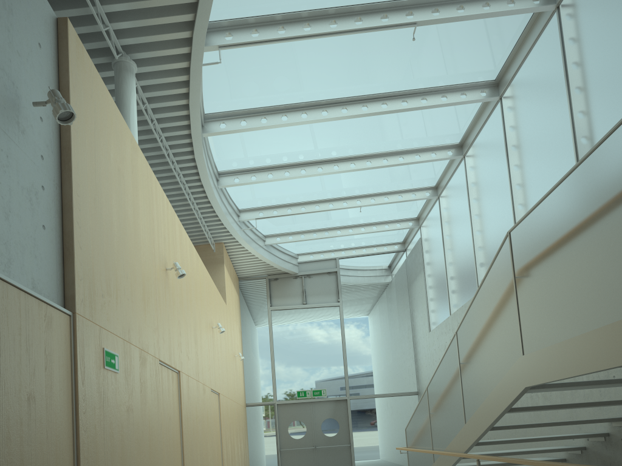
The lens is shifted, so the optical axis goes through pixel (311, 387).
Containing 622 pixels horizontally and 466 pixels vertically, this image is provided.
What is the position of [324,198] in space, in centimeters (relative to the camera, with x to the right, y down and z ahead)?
(29, -400, 1094)

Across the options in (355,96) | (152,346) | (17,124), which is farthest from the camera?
(355,96)

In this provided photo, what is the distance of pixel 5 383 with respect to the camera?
98.8 inches

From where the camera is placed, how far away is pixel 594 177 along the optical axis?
2930mm

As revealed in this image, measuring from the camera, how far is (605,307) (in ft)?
9.57

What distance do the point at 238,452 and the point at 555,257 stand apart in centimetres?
901

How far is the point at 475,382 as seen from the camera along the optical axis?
5.09m

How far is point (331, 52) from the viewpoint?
21.5ft

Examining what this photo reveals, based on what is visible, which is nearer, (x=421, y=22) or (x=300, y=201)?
(x=421, y=22)

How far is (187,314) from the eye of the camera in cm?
689

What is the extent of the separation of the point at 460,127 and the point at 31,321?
8329 mm

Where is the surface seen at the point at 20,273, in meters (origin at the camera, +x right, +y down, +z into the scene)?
(-1.58, -0.62, 2.80)

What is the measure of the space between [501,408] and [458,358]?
4.02 ft

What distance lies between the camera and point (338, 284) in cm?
1435

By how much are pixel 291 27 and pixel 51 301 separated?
15.6ft

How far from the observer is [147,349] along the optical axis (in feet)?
16.0

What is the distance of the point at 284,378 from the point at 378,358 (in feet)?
8.70

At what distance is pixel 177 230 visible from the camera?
6598 mm

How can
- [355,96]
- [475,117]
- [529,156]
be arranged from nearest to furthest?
[529,156] < [355,96] < [475,117]

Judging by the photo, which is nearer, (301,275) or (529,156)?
(529,156)

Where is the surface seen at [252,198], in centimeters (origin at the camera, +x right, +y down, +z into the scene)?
(-117, -383, 1044)

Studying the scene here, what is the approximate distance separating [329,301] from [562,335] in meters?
11.2

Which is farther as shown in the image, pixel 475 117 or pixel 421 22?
pixel 475 117
